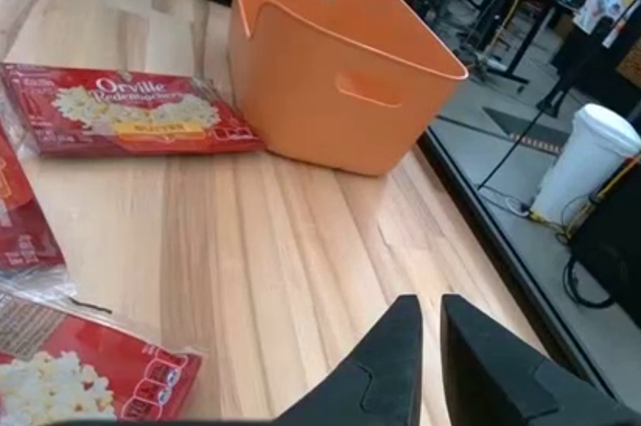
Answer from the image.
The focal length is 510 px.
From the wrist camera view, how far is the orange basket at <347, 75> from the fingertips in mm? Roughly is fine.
304 millimetres
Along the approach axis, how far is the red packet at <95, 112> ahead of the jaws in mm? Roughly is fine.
253 millimetres
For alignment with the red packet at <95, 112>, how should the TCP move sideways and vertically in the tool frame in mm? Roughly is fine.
left: 211 millimetres, then up: 8 millimetres
